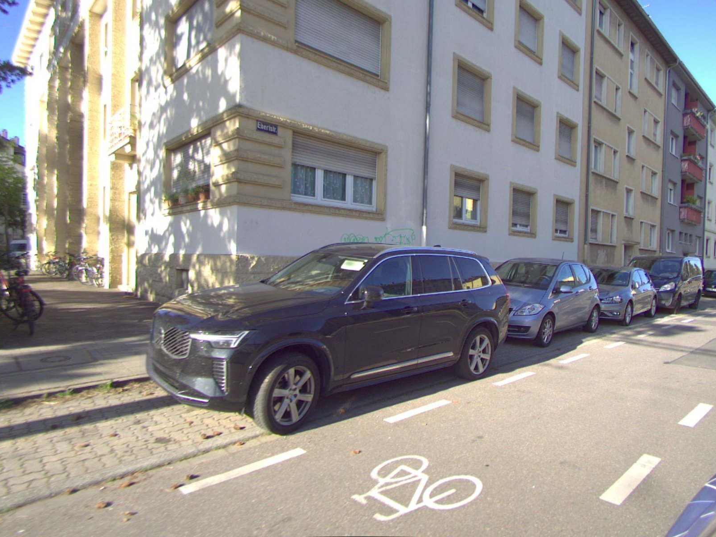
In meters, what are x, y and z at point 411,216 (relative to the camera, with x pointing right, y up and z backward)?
(1.44, 1.33, -11.79)

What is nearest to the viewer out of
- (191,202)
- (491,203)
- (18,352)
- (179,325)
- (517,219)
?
(179,325)

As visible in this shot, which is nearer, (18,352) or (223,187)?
(18,352)

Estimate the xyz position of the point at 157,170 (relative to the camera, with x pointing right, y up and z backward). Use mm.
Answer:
(-5292, 2482, -11741)

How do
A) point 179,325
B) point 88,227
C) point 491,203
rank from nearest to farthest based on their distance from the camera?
point 179,325 → point 491,203 → point 88,227

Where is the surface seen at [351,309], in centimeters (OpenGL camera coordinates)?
(-6, -40, -452)

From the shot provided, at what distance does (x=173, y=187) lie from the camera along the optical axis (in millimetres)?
10942

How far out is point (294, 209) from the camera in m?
9.29

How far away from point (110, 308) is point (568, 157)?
17.0 metres

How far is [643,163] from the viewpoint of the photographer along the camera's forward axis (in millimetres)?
24873

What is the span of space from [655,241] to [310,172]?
86.7 ft

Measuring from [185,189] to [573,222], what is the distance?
51.6ft

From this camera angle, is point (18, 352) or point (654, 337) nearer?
point (18, 352)

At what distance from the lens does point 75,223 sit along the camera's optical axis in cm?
2089

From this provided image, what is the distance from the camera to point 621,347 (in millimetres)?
8082

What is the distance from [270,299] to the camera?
4309mm

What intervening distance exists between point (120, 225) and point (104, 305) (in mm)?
6090

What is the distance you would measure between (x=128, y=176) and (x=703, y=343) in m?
16.7

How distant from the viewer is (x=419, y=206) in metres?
12.0

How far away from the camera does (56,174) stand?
23.3 meters

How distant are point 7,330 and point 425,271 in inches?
266

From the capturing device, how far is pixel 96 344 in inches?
250
